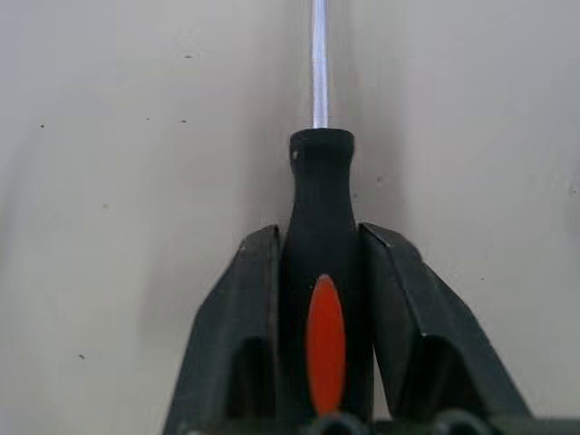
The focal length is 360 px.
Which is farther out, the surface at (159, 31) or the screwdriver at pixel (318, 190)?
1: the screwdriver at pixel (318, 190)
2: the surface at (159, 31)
2
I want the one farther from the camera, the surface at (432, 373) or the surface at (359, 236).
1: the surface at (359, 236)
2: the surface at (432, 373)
1
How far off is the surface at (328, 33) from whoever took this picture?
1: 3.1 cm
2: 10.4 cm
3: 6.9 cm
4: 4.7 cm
2
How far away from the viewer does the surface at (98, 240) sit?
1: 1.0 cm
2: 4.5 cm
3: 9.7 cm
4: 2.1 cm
3
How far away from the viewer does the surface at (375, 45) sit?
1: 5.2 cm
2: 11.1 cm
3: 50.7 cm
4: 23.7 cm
2
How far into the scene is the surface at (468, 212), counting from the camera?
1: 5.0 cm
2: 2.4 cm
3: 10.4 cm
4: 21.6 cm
3
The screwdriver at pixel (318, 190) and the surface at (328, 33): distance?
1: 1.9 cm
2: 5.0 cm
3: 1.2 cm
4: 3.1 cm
2
